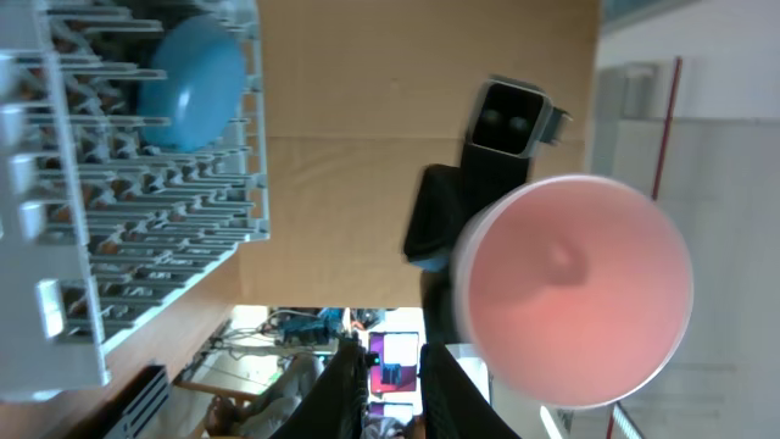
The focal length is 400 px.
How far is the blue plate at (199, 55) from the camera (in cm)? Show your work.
Real span ≈ 17.7 cm
Edge pixels: (167, 146), (220, 26)
Span in pixels = √((220 - 167)² + (146 - 26)²) = 131 px
Depth = focal length · real span / span in pixels = 400 · 17.7 / 131 = 54.0 cm
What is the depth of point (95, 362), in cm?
36.3
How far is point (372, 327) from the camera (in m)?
2.890
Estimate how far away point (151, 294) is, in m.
0.551
